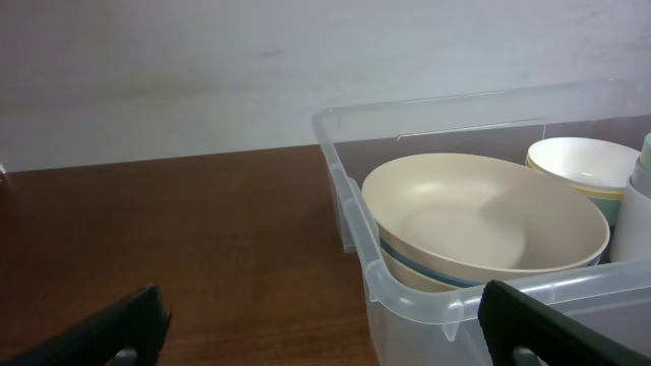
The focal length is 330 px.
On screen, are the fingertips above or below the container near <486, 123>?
The fingertips appear below the container near <486, 123> in the frame.
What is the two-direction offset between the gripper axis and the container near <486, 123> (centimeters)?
To center the container near <486, 123> on the tool axis, the gripper moves 19.3cm to the right and 3.8cm down.
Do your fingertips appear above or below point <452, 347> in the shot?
The fingertips appear above point <452, 347> in the shot.
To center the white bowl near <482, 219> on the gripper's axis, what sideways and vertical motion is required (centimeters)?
The gripper should go 16.6cm to the right and 11.6cm down.
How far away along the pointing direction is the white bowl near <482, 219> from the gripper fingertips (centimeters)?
Close to 22.7cm.
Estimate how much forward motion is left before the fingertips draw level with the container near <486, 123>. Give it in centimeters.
About 31.9cm, forward only.
